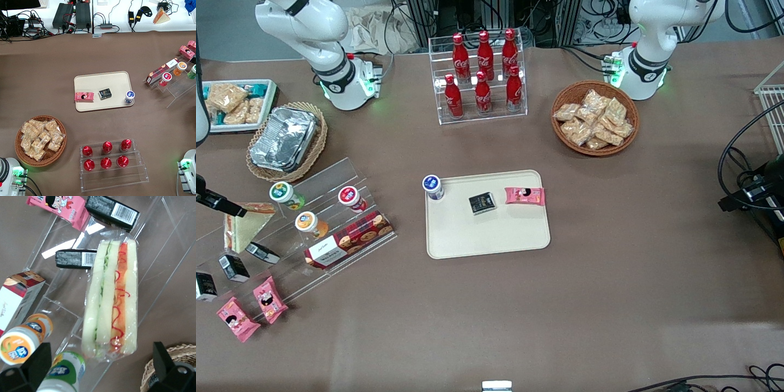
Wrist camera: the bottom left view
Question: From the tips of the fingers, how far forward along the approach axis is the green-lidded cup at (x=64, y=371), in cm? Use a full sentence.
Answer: The along-axis distance from the fingertips to the green-lidded cup at (x=64, y=371) works out to 5.8 centimeters.

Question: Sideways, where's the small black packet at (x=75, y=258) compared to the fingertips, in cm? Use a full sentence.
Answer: Lining my fingers up with the small black packet at (x=75, y=258) takes a sideways move of 4.7 centimeters to the left.

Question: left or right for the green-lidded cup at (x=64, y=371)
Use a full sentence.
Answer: The lateral correction needed for the green-lidded cup at (x=64, y=371) is to the left.

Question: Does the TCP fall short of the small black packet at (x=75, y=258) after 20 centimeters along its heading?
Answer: No

